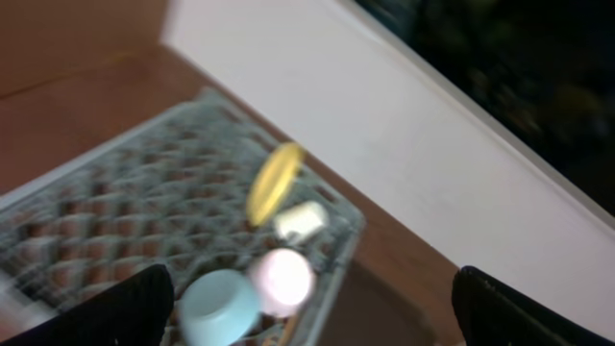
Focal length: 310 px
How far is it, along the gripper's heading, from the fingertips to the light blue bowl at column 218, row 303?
Approx. 24 cm

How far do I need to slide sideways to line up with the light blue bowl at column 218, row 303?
13 cm to the left

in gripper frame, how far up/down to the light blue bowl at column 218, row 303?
29 cm down

